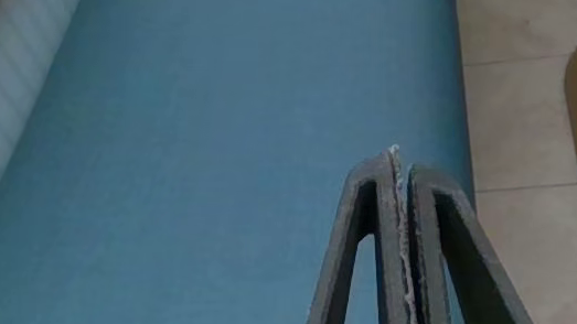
Q: camera to the point at (515,166) distance pls
Use cm.
A: approx. 117.4 cm
Q: distance camera the point at (557,139)
Use cm.
A: approx. 119.1 cm
Q: What's the camera depth reading for the point at (132,21)? Use cm.
A: approx. 99.1 cm
Q: Out of the point at (7,169) and the point at (438,143), which one is the farther away?
A: the point at (7,169)
Q: Can you tell how far the point at (200,189) is from the camera? Use cm.
A: approx. 75.6 cm
Q: The point at (286,41) — depth? Use cm.
A: approx. 88.5 cm
